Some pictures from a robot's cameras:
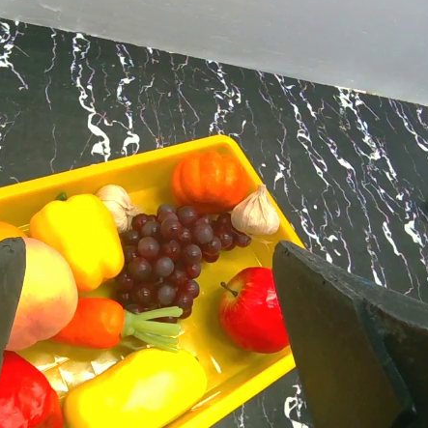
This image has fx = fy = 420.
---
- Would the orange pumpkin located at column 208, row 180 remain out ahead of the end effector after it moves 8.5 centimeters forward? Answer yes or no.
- yes
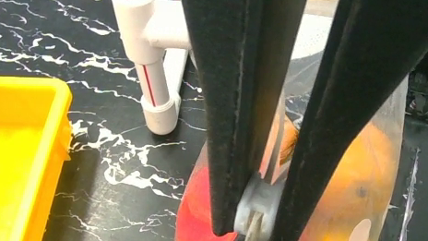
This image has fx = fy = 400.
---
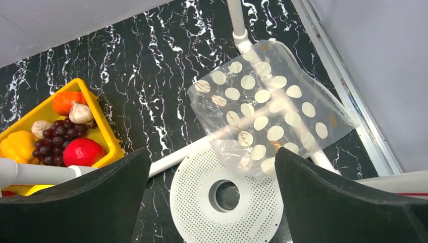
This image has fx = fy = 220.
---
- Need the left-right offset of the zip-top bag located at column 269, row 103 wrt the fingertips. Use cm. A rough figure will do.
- right by 10 centimeters
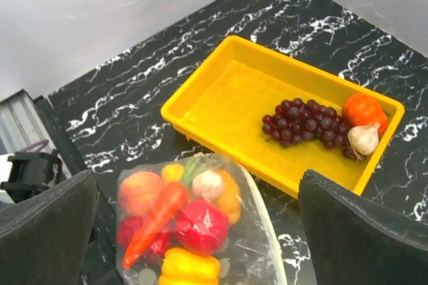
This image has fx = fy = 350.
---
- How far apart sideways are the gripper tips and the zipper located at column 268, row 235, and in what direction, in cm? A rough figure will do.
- right by 10 centimeters
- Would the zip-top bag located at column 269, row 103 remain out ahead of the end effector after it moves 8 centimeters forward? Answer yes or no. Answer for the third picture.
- yes
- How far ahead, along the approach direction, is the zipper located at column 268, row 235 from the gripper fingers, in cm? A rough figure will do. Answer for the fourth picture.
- 13 centimeters
